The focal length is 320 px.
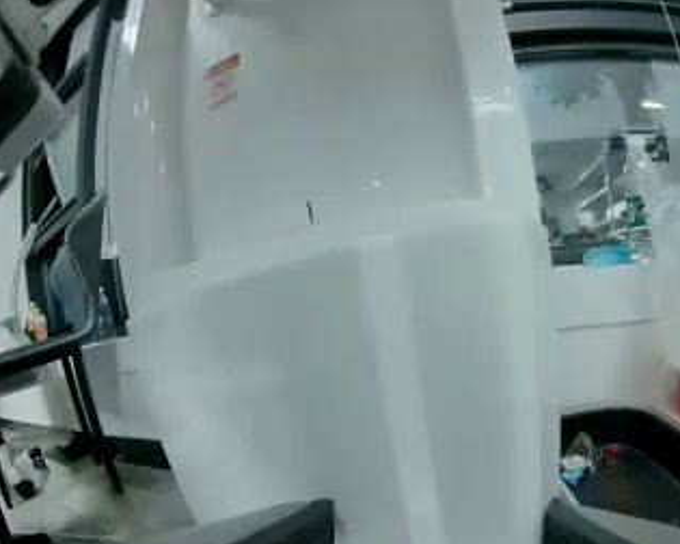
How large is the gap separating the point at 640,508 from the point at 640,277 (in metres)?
0.36

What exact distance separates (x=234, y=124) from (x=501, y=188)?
195 millimetres

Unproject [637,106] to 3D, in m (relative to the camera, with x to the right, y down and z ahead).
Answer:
(0.817, -0.562, 0.694)

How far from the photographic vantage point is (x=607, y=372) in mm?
361

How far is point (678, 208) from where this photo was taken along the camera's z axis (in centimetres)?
25.4

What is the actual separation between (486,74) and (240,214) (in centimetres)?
17.7

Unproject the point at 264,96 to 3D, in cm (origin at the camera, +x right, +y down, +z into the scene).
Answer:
(-5.7, -12.5, 23.5)

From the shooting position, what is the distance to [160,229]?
0.842ft

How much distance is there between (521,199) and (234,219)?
0.620 ft

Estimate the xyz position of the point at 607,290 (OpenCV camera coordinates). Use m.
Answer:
(0.409, 0.008, 0.397)

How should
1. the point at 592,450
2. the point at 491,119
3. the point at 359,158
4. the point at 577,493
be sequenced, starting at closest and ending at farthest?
the point at 491,119 → the point at 359,158 → the point at 577,493 → the point at 592,450

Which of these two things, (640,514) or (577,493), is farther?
(577,493)

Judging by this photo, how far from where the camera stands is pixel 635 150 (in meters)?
0.42

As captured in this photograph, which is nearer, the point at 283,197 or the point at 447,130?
the point at 447,130

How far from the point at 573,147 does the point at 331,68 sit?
89.0cm

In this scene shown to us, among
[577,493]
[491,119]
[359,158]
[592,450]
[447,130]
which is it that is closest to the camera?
[491,119]

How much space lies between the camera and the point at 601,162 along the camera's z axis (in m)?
0.75

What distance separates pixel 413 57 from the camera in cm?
18.6

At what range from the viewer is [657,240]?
28.6 centimetres

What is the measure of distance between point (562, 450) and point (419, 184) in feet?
1.24

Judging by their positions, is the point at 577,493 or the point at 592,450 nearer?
the point at 577,493

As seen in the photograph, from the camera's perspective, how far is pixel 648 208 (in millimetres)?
306

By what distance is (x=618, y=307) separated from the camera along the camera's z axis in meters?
0.38
